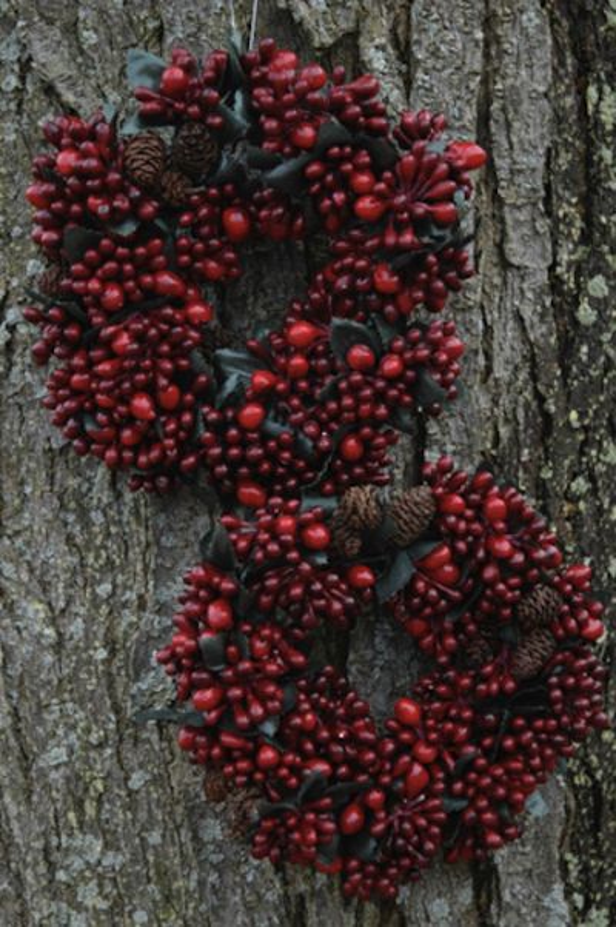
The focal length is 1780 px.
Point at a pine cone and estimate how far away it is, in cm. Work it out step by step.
Position in the image: (411, 515)
Edges: (398, 545), (424, 487)
Size in the image = sqrt((424 - 398)^2 + (545 - 487)^2) = 64 px
Actual size ≈ 2.6 cm
Distance from the camera = focal length * actual size / size in the image = 1780 * 2.6 / 64 = 72.3 cm
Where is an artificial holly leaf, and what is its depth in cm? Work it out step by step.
Position in the image: (170, 716)
Edges: (133, 715), (204, 719)
Size in the image = sqrt((204 - 133)^2 + (719 - 715)^2) = 71 px
Actual size ≈ 2.8 cm
Distance from the camera = focal length * actual size / size in the image = 1780 * 2.8 / 71 = 70.2 cm
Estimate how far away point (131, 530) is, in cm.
73.4
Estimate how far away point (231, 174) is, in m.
0.71
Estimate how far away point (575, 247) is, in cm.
76.3
